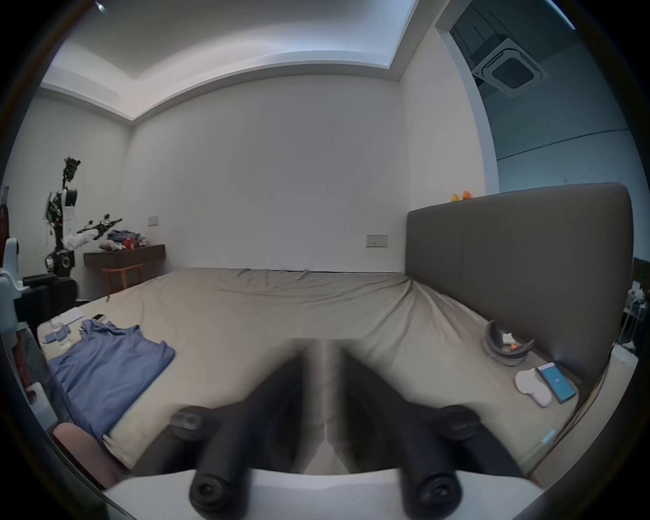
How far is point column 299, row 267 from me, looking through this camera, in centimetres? ~150.4 cm
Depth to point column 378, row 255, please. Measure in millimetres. ~1483 mm
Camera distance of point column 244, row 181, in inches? ~55.2 in
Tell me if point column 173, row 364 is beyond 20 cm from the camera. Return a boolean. true
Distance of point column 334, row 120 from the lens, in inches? ~51.7 in
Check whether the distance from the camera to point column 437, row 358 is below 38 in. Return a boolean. true
